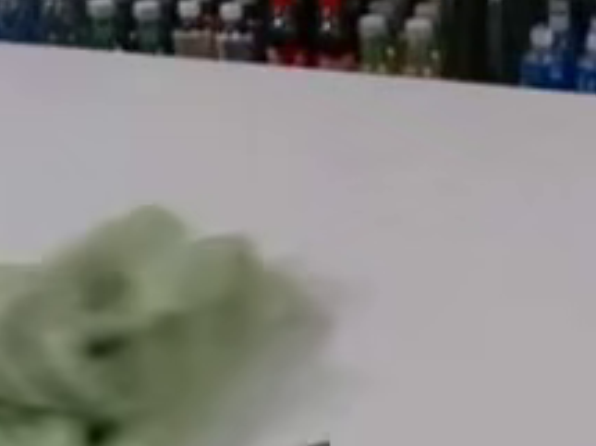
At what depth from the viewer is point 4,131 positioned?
0.599 m

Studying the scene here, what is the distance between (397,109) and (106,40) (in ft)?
3.420

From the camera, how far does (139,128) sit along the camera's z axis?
1.917 ft

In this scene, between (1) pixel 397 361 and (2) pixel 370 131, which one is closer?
(1) pixel 397 361

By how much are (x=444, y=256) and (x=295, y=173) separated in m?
0.116

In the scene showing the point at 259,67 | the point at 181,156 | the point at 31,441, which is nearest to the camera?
the point at 31,441

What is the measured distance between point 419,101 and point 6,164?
24.3cm

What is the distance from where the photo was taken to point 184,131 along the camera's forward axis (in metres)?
0.576

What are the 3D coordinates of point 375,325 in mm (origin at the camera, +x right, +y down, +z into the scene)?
(34, 44, 398)

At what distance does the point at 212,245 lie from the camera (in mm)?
427

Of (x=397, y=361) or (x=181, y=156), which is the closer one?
(x=397, y=361)

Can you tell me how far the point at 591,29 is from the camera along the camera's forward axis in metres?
1.313

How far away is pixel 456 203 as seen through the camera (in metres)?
0.478

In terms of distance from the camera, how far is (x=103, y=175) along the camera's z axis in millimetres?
539

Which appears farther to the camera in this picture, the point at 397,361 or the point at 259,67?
the point at 259,67

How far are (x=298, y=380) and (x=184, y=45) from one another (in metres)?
1.174

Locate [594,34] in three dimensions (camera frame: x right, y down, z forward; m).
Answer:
(0.425, -0.273, 1.280)

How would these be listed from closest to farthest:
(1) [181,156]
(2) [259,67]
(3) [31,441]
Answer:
(3) [31,441] → (1) [181,156] → (2) [259,67]

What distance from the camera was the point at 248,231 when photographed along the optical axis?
18.62 inches

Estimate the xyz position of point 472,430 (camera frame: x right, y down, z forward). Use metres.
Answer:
(0.065, 0.078, 0.337)

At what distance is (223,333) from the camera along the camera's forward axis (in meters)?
0.403

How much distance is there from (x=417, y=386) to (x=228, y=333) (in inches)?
3.50

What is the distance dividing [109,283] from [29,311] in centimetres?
3.3
